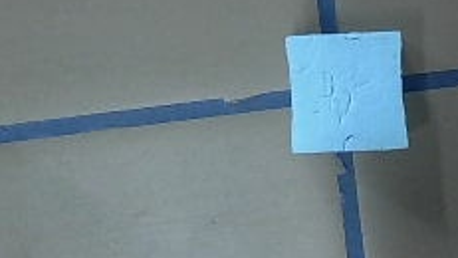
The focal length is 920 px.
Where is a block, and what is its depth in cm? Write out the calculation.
Location: (347, 74)
Opposite edges: (343, 35), (350, 150)
Size in pixels = sqrt((350 - 343)**2 + (150 - 35)**2) = 115 px
Actual size ~ 5.9 cm
Distance from the camera = focal length * actual size / size in pixels = 920 * 5.9 / 115 = 47.2 cm
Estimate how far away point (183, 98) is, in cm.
51.6
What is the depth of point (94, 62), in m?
0.514
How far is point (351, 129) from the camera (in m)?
0.470
